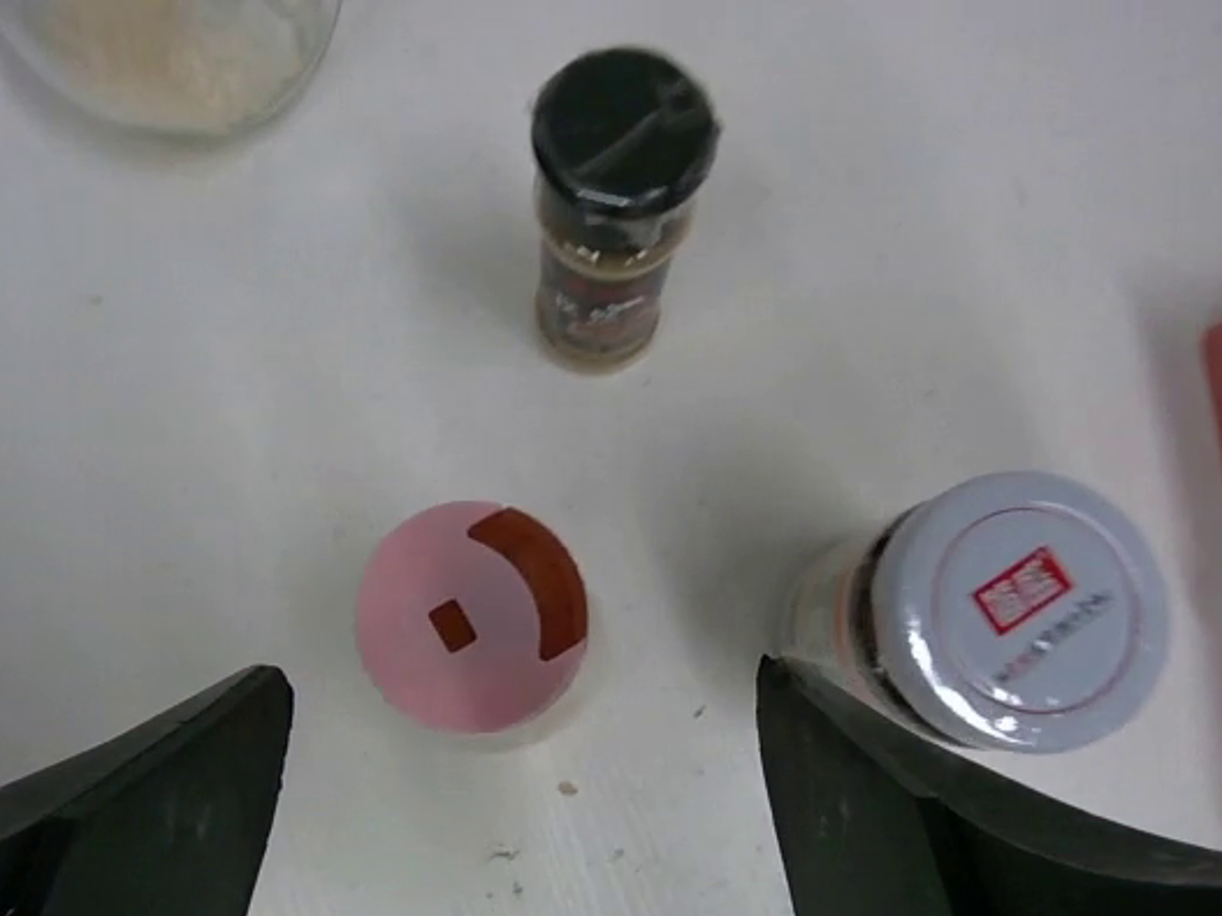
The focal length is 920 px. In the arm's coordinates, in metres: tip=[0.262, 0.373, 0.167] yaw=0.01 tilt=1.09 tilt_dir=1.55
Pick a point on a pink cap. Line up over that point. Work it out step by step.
Pink cap: at (471, 615)
Going straight down, the gripper lands at: (521, 693)
Gap right in the picture: about -0.010 m
Gap up in the picture: about 0.015 m
Picture right, in the arm's axes = (cos(yaw), sin(yaw)) = (cos(0.01), sin(0.01)) = (1.000, 0.010)
Picture up, in the arm's axes = (-sin(yaw), cos(yaw)) = (-0.010, 1.000)
Move = gap right * picture right + gap up * picture up = -0.010 * (1.000, 0.010) + 0.015 * (-0.010, 1.000) = (-0.010, 0.015) m
Goal = tip + move = (0.262, 0.373) + (-0.010, 0.015) = (0.252, 0.388) m
Distance to move = sqrt((-0.010)^2 + 0.015^2) = 0.018 m
Lined up already (within 0.02 m)? 0.018 < 0.02, so yes
